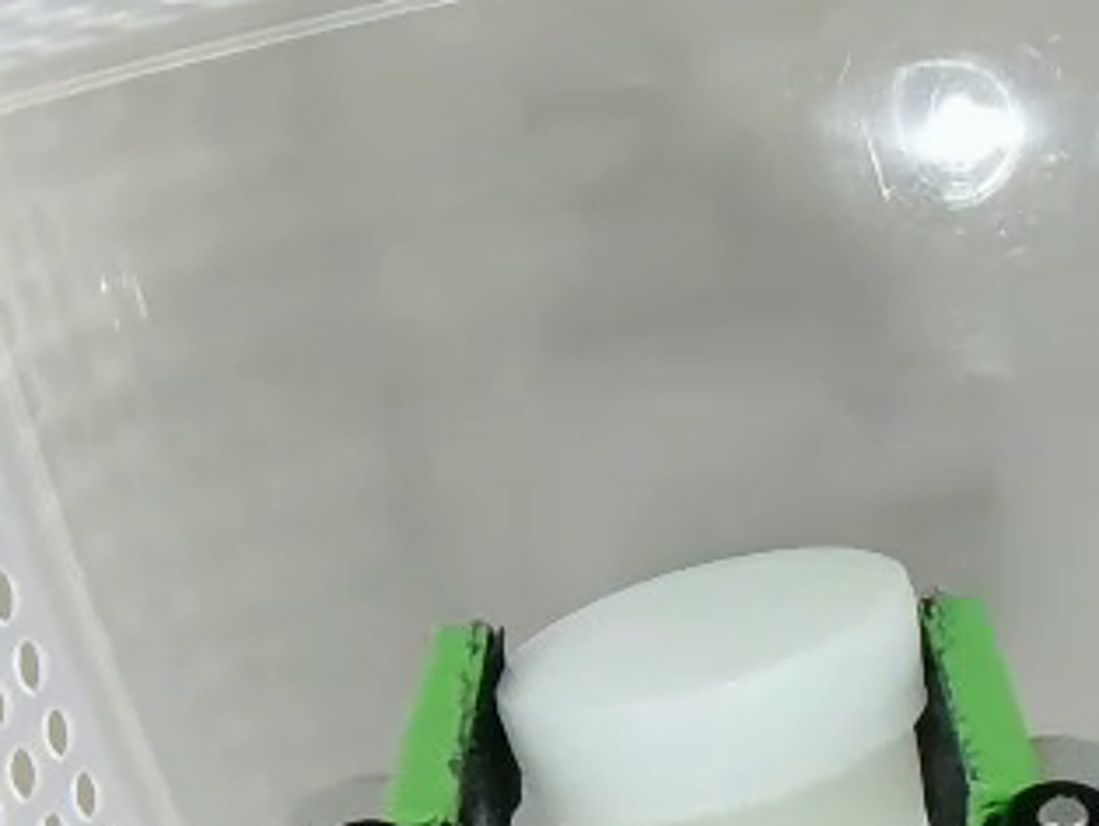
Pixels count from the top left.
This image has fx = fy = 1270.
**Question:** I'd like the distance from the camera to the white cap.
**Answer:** 12.9cm

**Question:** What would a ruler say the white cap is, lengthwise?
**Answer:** 4.6cm

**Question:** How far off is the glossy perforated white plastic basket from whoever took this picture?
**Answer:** 16.0cm

